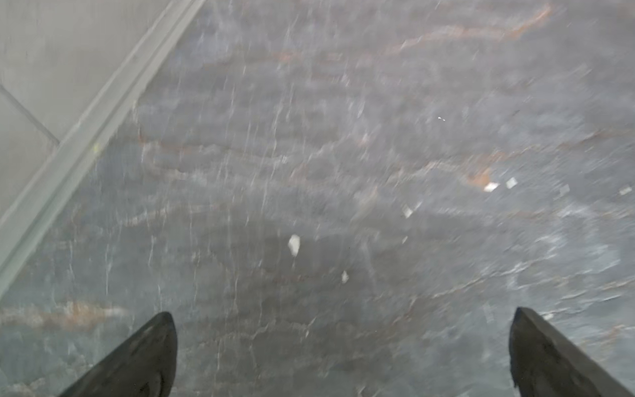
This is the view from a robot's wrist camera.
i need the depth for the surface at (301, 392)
The surface at (301, 392) lies at roughly 6.7 inches from the camera.
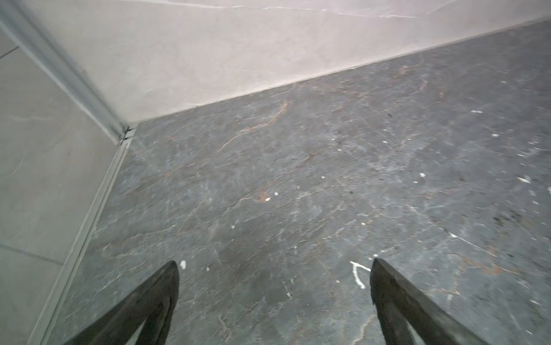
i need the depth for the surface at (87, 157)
The surface at (87, 157) lies at roughly 15.1 inches from the camera.
